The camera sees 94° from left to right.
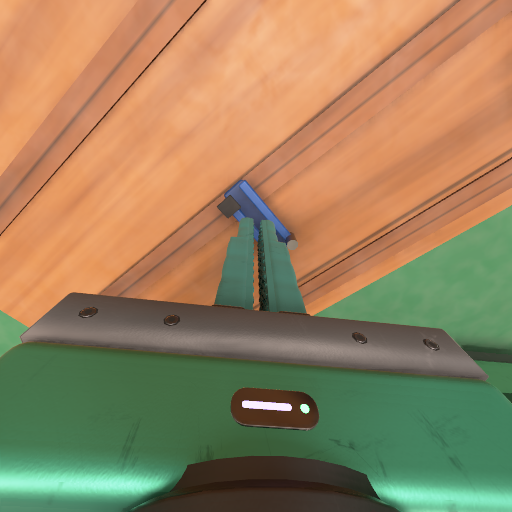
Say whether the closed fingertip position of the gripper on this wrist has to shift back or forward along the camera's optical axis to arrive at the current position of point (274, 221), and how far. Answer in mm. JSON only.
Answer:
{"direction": "forward", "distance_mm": 40}

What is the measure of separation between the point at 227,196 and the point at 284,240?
0.258 feet

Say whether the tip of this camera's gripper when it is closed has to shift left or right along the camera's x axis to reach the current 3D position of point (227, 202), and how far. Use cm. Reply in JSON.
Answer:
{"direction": "left", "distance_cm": 2.7}

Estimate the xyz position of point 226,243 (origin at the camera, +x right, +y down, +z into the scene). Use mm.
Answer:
(-34, -14, 272)

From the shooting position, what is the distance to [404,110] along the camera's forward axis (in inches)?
8.42

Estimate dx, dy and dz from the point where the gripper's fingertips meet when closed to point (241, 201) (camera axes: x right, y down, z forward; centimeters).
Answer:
(-1.5, -3.5, 3.7)

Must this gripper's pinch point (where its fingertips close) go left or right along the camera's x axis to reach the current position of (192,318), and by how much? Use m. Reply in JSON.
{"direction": "left", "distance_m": 0.019}

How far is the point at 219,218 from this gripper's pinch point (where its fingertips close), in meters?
0.065

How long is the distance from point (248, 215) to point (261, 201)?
0.073 feet

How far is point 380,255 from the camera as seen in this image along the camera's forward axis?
0.279 metres

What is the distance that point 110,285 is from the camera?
29.7cm

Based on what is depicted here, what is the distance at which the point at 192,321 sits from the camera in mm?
72

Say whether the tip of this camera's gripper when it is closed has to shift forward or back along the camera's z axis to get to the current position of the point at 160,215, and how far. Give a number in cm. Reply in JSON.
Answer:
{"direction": "forward", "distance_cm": 4.9}

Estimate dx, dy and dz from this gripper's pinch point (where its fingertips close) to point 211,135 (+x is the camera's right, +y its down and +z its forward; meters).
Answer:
(-0.041, -0.092, 0.014)

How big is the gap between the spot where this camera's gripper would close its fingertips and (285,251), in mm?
64

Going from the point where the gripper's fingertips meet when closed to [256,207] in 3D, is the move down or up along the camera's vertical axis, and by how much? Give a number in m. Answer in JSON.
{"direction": "up", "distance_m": 0.028}

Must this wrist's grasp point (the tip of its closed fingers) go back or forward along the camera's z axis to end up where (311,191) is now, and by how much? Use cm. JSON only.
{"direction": "forward", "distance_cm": 3.9}

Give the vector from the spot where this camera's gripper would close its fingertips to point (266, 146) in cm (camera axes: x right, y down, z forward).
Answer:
(1.0, -8.4, 1.9)

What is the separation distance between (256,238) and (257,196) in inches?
1.68

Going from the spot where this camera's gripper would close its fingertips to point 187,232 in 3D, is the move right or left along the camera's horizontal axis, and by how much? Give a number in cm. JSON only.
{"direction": "left", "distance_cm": 7.6}
